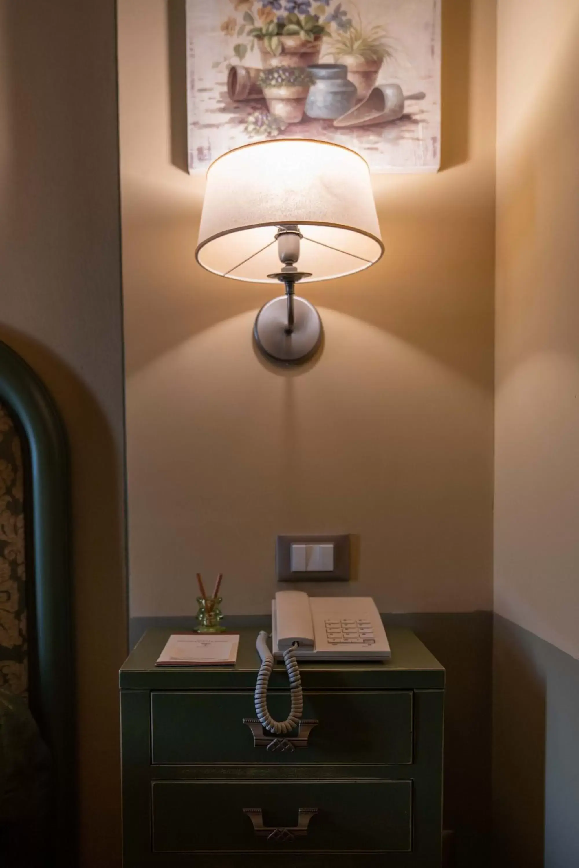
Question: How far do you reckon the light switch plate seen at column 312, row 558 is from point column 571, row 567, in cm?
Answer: 42

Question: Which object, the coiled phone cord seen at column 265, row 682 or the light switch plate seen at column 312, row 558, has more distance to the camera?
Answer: light switch plate

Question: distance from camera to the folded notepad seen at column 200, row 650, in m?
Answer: 1.07

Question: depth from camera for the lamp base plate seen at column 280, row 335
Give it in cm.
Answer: 120

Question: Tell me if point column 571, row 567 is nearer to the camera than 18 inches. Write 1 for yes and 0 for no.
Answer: 0

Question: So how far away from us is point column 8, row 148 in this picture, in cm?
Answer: 122

